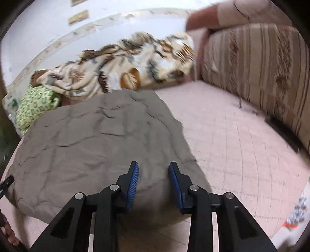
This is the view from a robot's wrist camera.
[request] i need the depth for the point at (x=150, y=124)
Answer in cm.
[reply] Its depth is about 18.7 cm.
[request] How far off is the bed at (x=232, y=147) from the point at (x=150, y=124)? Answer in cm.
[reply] Close to 18.3 cm.
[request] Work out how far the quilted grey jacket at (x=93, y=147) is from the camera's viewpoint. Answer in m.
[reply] That's 0.154 m.
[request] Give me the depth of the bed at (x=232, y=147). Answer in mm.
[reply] I'd estimate 215 mm.
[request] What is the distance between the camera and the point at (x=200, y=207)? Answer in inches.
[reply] I'd estimate 2.2 in.
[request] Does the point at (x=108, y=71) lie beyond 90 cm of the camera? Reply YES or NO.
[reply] NO.
